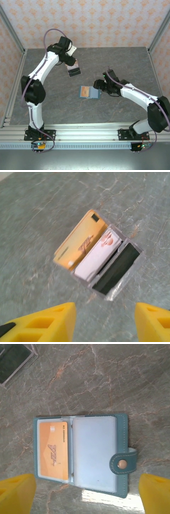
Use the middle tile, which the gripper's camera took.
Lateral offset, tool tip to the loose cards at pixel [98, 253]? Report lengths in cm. That's 1.1 cm left.
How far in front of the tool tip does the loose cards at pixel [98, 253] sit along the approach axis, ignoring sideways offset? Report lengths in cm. About 13.0 cm, forward only.
